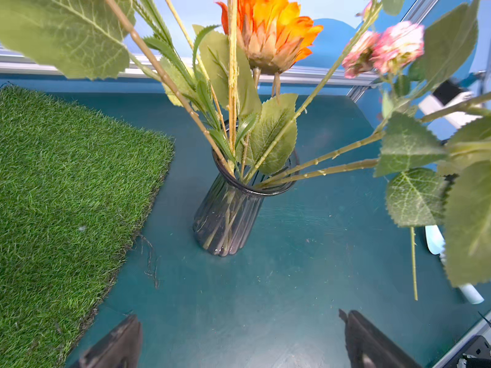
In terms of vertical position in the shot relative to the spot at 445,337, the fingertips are further up.
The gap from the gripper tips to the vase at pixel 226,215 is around 183 mm.
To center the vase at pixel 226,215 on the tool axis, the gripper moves 21 mm left and 54 mm down.
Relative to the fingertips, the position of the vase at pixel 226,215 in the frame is higher.
